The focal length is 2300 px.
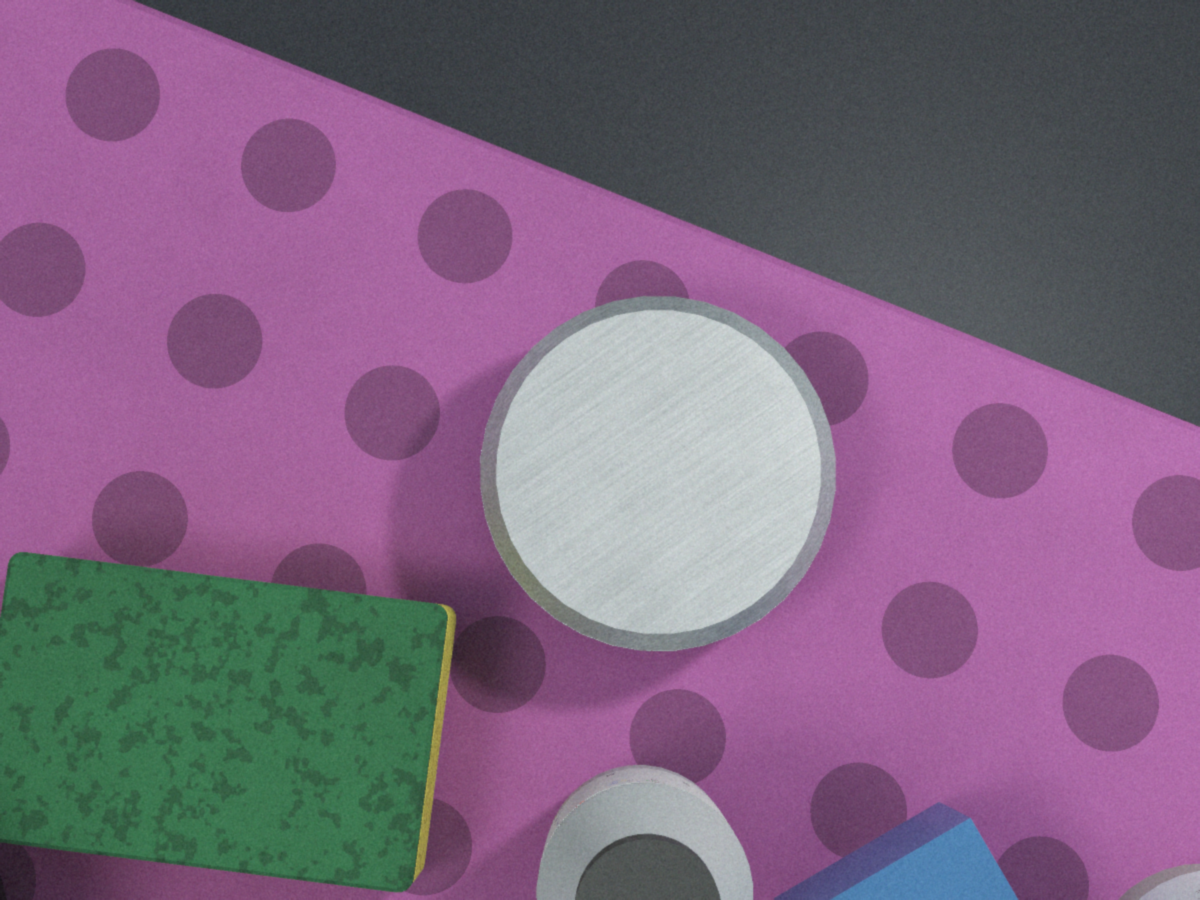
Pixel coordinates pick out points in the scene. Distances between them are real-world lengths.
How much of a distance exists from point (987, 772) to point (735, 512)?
0.097 meters

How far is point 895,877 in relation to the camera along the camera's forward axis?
20.59 inches

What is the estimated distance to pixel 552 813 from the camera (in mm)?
573

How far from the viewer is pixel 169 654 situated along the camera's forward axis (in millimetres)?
537

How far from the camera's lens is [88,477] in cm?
57.9

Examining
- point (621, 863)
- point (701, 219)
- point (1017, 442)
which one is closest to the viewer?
point (621, 863)

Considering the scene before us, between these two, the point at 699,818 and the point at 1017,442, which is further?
the point at 1017,442

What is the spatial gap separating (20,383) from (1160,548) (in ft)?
0.953

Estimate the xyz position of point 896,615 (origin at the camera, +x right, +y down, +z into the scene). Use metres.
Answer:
(0.074, 0.042, 0.576)

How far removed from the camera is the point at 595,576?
1.779 feet

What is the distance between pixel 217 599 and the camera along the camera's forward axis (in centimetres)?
53.8

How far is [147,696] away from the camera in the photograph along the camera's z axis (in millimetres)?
536

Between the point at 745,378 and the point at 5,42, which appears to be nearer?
the point at 745,378

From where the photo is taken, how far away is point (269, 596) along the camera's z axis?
53.8 centimetres

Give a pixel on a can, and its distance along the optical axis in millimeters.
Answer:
(658,473), 544 millimeters

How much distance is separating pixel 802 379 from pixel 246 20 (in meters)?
0.918

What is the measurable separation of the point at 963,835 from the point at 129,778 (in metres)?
0.193

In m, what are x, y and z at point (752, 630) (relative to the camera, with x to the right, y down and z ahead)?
(0.038, 0.045, 0.576)
